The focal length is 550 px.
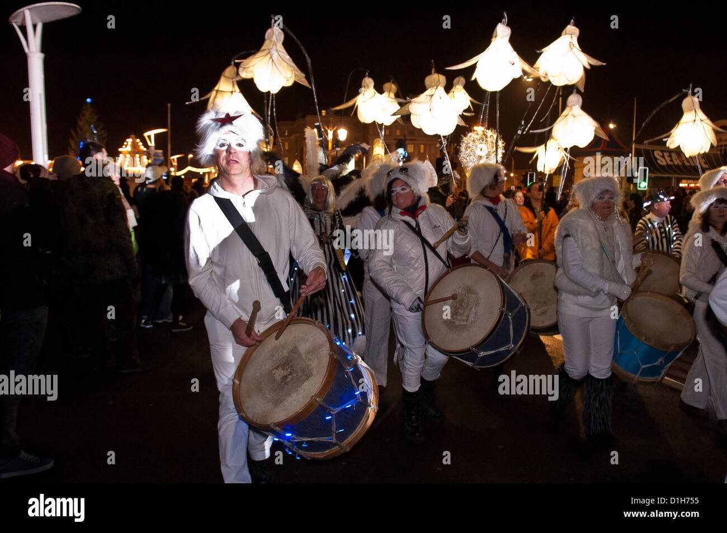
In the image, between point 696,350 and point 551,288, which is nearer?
point 551,288

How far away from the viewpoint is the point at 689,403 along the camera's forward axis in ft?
15.6

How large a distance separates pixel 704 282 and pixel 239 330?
3675 mm

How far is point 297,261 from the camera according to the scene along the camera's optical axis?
324cm

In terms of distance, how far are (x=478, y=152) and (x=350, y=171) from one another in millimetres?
10503

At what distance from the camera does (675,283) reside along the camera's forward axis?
18.2ft

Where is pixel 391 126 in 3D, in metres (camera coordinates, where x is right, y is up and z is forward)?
(3.63, 18.39, 72.19)

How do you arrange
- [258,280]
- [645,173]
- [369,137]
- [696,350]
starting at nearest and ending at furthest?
[258,280], [696,350], [645,173], [369,137]

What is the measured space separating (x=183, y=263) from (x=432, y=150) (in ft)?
226

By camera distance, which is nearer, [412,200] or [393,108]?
[412,200]

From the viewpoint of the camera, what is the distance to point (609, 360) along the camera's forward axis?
4.10 meters

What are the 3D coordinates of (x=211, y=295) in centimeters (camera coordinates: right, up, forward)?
(-80, -15, 289)

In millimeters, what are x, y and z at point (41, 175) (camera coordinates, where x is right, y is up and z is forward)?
(-3775, 1066, 6449)

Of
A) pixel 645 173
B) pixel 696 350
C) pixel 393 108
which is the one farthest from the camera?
pixel 645 173

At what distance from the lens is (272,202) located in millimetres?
3105

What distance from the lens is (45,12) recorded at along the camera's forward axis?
26.2 ft

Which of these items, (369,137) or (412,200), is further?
(369,137)

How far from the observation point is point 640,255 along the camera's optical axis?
4273mm

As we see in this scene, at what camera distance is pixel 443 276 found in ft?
13.5

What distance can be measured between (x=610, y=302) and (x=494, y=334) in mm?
973

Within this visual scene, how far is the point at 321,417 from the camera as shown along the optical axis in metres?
2.64

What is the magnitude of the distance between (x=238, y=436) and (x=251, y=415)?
1.49 feet

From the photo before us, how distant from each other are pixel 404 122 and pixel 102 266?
5.50m
